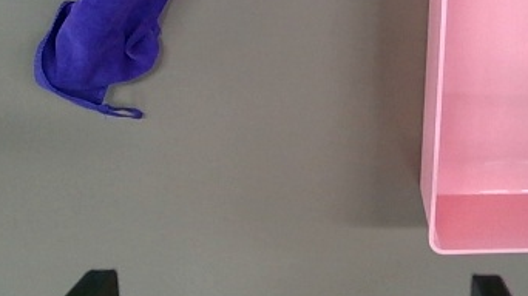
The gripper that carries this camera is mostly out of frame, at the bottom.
**The crumpled purple cloth located at (107, 14), relative to the gripper: left side or right side?**
left

**how far forward must the claw go to be level with the pink bin located at (434, 68)
(Unit: millimeters) Number only.**
371

**If you want to line up with the pink bin located at (434, 68), is it a left or a right move?**
right

